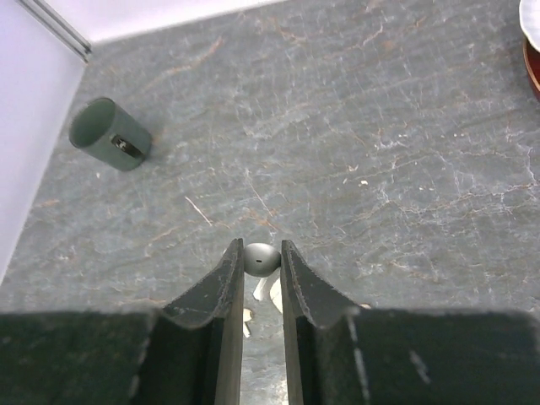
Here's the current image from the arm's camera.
[request] Camera distance of the spot at pixel <129, 229>?
[reply] Approximately 50.7 cm.
[request] Compute the depth of the spot at pixel <355, 299> in camera coordinates.
[reply] Approximately 35.8 cm.
[request] Find the depth of the spot at pixel <440, 265>.
[reply] Approximately 34.1 cm.
[request] Which sits further from the lens, the spot at pixel <181, 180> or the spot at pixel <23, 69>?
[reply] The spot at pixel <23, 69>.
